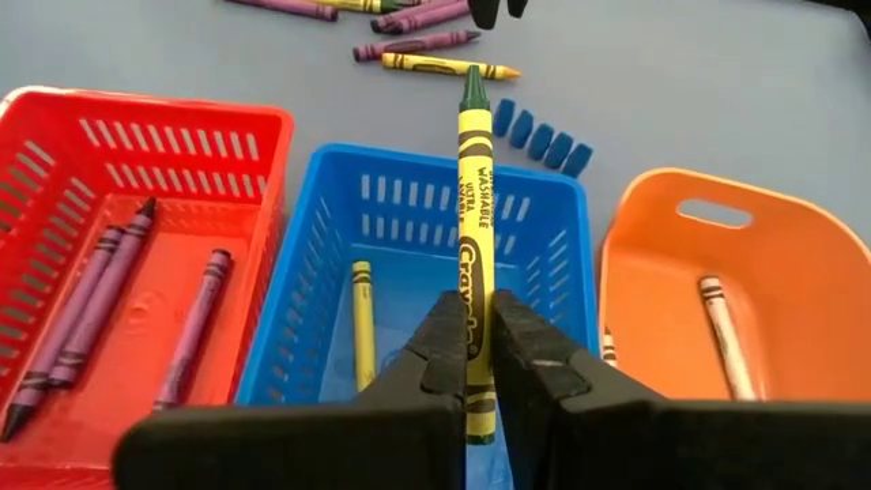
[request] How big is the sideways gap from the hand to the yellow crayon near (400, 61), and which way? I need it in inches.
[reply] 1.3 to the left
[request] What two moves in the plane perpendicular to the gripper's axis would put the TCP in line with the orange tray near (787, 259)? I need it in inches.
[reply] 5.9 to the right, 0.8 down
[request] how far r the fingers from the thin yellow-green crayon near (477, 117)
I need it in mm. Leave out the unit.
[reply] 50
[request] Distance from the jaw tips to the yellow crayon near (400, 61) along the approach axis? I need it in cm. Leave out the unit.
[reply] 21.1
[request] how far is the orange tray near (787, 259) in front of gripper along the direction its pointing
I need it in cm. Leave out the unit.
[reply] 9.0
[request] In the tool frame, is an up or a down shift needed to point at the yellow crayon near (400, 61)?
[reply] up
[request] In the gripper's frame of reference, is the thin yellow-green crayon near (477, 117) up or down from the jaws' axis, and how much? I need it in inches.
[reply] 1.8 up
